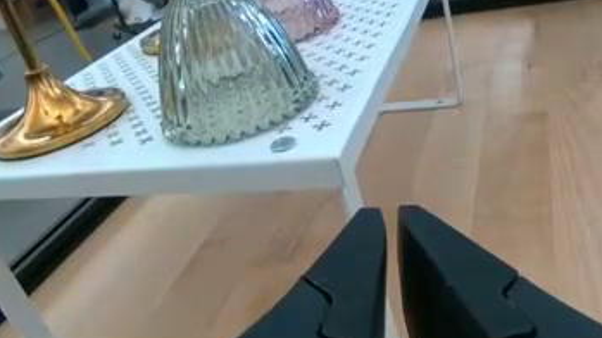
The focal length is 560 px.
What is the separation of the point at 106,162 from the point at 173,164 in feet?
0.118

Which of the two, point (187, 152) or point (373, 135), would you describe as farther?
point (373, 135)

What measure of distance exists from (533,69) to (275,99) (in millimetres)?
374

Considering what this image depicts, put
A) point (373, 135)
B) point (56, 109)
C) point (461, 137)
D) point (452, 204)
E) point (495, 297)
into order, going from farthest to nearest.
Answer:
point (373, 135), point (461, 137), point (452, 204), point (56, 109), point (495, 297)

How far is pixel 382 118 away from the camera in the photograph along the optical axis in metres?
0.501

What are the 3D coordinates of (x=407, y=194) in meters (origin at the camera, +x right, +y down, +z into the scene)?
(0.075, 0.017, 0.390)

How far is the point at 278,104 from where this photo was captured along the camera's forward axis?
0.214m

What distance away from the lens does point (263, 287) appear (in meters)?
0.349

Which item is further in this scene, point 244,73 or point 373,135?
point 373,135

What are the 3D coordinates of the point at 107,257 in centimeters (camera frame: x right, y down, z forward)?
(-14.2, 6.5, 42.7)

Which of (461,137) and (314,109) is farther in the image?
(461,137)

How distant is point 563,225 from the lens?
32.1cm

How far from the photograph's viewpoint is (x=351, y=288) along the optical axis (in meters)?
0.072

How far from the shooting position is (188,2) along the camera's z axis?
212 millimetres

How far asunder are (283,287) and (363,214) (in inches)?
9.88

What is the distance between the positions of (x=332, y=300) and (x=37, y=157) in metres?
0.220

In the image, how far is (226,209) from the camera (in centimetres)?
44.0

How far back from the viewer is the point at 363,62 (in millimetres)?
249

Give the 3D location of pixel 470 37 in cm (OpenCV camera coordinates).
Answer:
(19.3, -15.1, 61.9)

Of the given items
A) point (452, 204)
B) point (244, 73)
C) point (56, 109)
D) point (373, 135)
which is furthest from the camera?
point (373, 135)

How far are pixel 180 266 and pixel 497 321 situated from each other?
348 mm

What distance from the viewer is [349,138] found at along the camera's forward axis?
19.4 centimetres
